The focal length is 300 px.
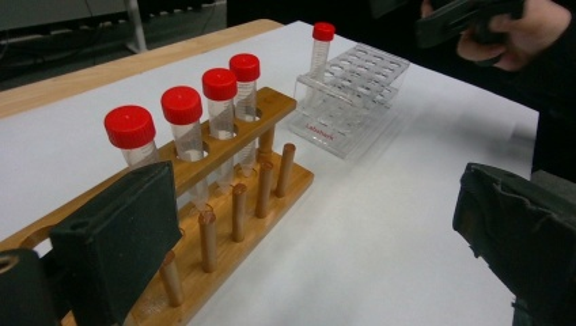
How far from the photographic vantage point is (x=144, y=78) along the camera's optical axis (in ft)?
1.36

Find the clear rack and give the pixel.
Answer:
(349, 102)

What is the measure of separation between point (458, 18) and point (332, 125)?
5.96 inches

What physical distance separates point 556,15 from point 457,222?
1.025ft

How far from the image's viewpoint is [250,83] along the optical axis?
0.663ft

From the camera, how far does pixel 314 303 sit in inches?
8.56

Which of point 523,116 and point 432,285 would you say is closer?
point 432,285

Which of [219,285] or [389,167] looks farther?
[389,167]

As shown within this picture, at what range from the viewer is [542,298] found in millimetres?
64

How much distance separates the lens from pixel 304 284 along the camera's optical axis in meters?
0.23

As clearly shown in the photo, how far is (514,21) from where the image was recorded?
25.8cm

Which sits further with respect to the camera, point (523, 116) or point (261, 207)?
point (523, 116)

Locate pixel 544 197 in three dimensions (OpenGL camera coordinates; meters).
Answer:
(0.058, -0.008, -0.066)

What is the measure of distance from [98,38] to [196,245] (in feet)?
6.95

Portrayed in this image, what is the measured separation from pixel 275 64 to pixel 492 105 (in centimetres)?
36.6

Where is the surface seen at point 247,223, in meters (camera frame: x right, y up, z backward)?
(-0.033, -0.049, -0.243)

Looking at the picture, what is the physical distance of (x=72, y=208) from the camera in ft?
0.49

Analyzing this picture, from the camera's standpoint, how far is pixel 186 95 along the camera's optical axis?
0.16 m
